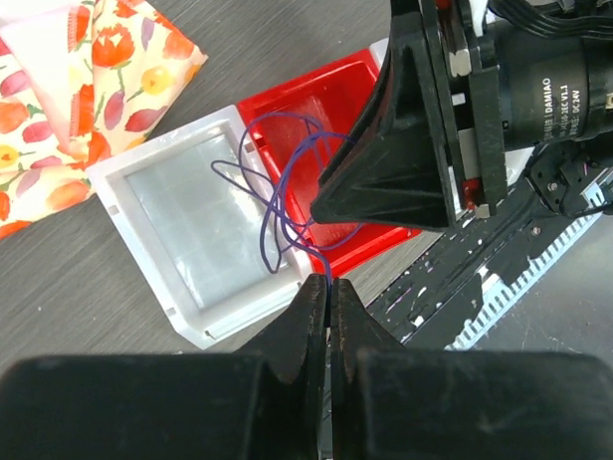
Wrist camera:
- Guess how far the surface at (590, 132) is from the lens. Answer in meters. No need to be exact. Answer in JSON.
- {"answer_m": 0.17}
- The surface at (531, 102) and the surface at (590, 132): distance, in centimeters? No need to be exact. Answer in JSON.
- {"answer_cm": 3}
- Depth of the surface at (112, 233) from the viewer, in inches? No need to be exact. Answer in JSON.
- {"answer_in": 16}
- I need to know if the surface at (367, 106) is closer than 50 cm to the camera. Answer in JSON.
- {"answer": true}
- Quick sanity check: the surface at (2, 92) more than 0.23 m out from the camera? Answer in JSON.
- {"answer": true}
